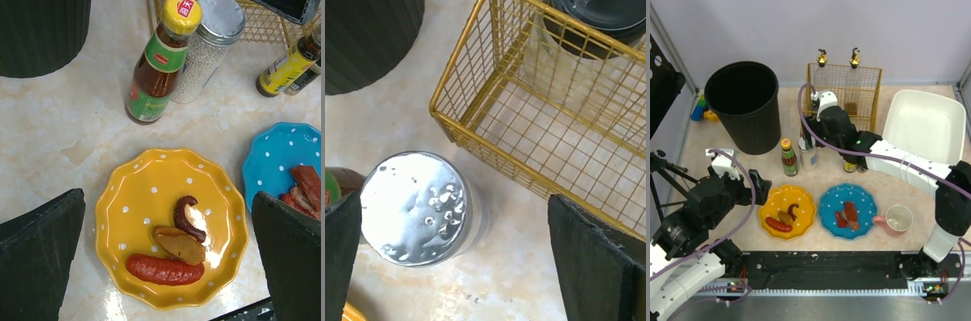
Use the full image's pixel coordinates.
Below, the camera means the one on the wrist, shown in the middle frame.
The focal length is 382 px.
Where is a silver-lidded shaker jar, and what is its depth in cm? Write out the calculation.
Pixel: (415, 207)
Endpoints: (393, 155), (437, 263)
Span in pixels = √((437 − 393)² + (263 − 155)²) = 117 px
Physical span ≈ 5.8 cm
Depth = focal length × physical span ÷ span in pixels = 382 × 5.8 ÷ 117 = 18.9 cm
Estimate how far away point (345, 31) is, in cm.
27.4
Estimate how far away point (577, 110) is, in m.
0.320
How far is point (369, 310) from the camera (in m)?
0.325
